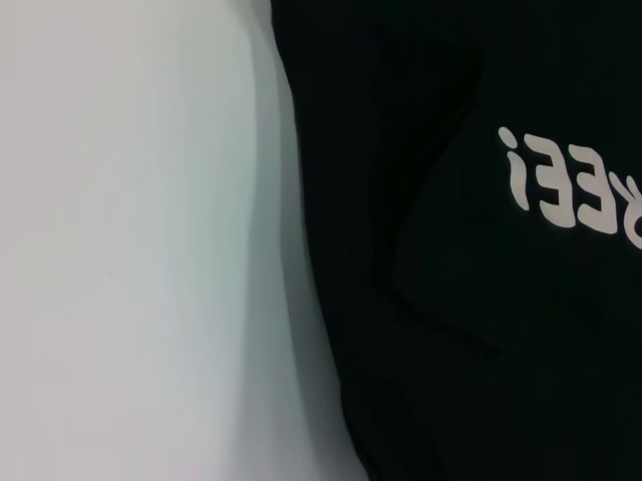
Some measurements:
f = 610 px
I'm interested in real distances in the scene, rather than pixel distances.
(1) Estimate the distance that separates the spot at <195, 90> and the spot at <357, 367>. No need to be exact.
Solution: About 12 centimetres.
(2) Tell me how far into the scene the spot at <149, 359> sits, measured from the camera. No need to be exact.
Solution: About 19 centimetres.
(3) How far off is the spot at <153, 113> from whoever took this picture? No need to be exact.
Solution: About 21 centimetres.
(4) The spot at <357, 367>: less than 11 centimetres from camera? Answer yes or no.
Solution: No.
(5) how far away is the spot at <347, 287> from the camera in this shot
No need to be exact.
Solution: About 23 centimetres.
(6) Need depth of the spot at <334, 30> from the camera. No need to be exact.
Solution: About 25 centimetres.
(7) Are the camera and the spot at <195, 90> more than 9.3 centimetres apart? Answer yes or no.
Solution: Yes.
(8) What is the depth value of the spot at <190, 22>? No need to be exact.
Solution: About 23 centimetres.
